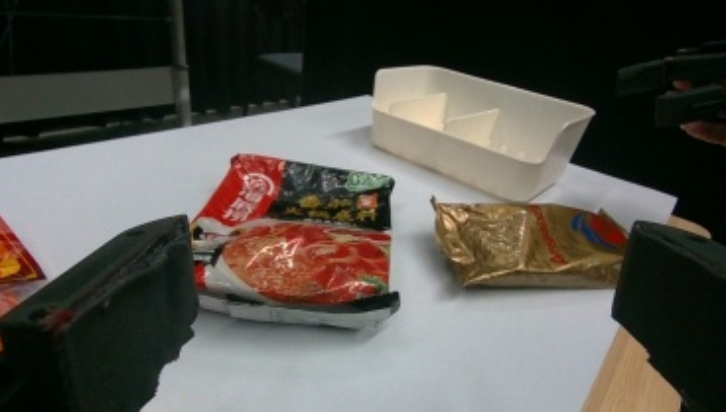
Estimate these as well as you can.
Is the point at 539,271 less than 7 in from the camera? Answer: No.
Estimate, in the real 3D scene, the distance from the point at 502,188 to the point at 263,42. (in inches) No need to be exact. Answer: 100 in.
How far is the point at 594,318 from where the picture was taken? (in inches) No need to be exact. Answer: 12 in.
How far off is the point at 162,304 from whoever took this picture? (in inches) No need to be exact. Answer: 3 in.
Work out how far the point at 326,227 is from the camera's viewpoint. (in inches) No need to be exact. Answer: 12 in.
the point at 502,188 or the point at 263,42 nearer to camera Answer: The point at 502,188.
Calculate the distance from the point at 162,304 to the point at 326,227. (in inches) No need to be exact. Answer: 9 in.
From the camera's point of view, is the point at 547,235 more than 5.5 in away? Answer: Yes.
